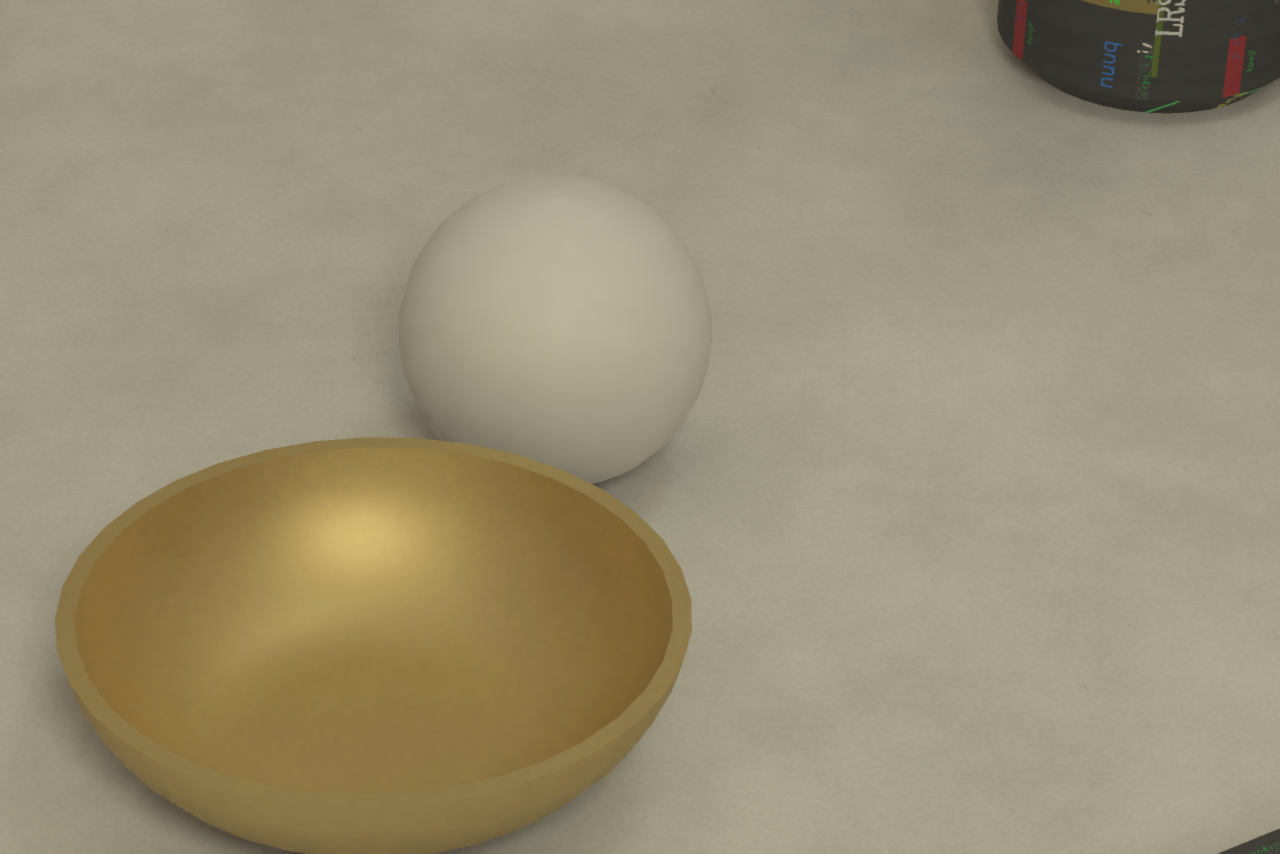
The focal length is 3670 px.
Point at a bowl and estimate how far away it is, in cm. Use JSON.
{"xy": [374, 642], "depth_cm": 60.1}
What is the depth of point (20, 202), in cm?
72.9
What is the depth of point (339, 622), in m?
0.60
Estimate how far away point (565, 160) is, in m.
0.75
